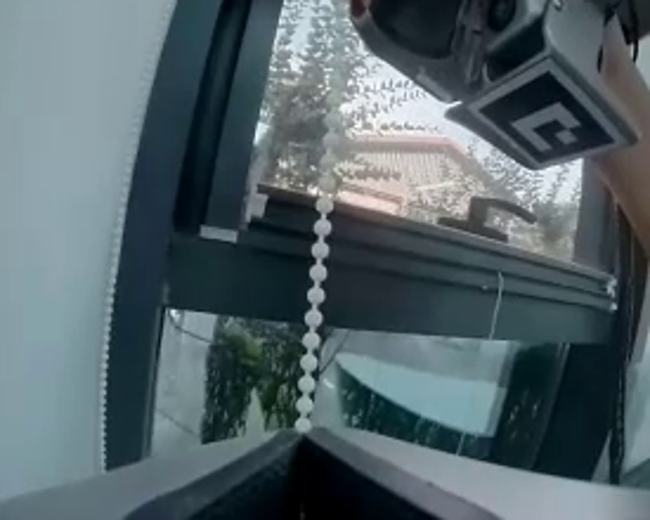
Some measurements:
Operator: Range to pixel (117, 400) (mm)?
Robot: Roughly 230 millimetres.
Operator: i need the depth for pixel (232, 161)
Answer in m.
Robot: It's 0.284 metres away.
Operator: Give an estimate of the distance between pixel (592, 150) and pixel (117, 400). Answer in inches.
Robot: About 13.0 inches apart.
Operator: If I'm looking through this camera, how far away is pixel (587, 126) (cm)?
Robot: Around 13.3 centimetres.
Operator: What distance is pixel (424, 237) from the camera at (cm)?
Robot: It's roughly 36.6 centimetres from the lens.
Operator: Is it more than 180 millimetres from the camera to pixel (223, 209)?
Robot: Yes.
